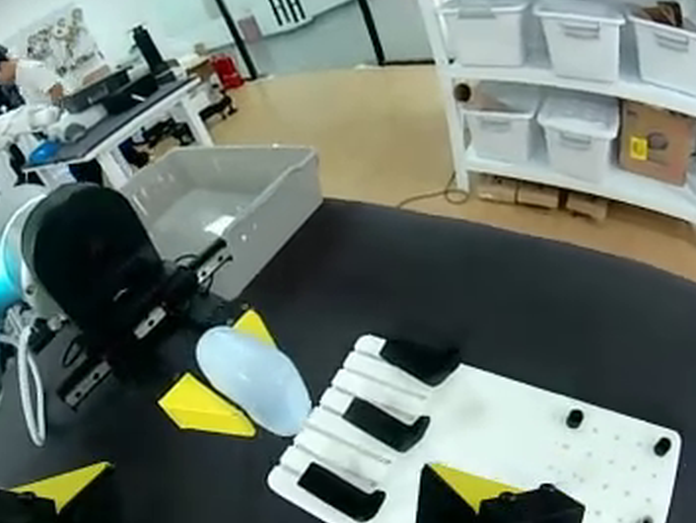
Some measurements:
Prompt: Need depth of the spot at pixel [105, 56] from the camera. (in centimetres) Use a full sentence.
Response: The spot at pixel [105, 56] sits 359.8 cm from the camera.

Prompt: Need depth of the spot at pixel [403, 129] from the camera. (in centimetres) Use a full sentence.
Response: The spot at pixel [403, 129] sits 241.4 cm from the camera.

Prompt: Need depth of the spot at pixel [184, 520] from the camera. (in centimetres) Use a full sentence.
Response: The spot at pixel [184, 520] sits 27.2 cm from the camera.

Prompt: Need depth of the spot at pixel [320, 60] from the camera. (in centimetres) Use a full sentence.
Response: The spot at pixel [320, 60] sits 380.2 cm from the camera.

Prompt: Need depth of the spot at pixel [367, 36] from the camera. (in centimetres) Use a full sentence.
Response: The spot at pixel [367, 36] sits 338.9 cm from the camera.

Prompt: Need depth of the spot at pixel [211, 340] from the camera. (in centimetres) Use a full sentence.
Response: The spot at pixel [211, 340] sits 15.8 cm from the camera.

